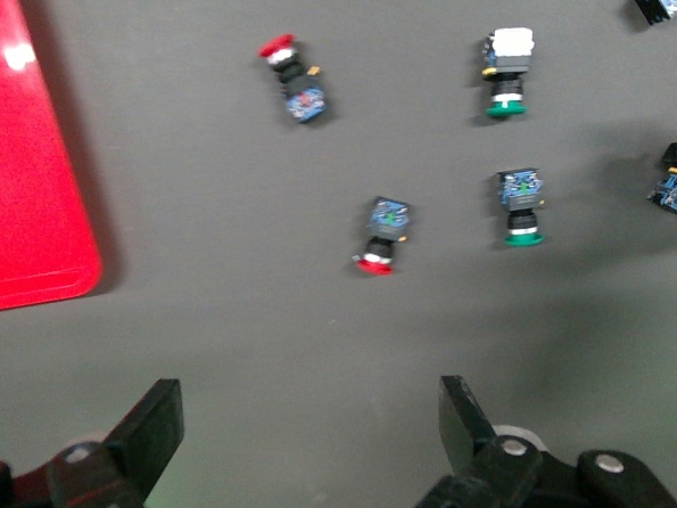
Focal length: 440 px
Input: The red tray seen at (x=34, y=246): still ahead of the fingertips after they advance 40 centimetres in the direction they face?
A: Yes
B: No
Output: B
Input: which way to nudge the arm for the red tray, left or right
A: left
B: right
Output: A
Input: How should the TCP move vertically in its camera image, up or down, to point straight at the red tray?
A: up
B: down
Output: A
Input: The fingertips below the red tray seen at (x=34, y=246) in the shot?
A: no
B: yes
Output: B
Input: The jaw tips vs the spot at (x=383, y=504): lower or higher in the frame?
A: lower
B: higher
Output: B
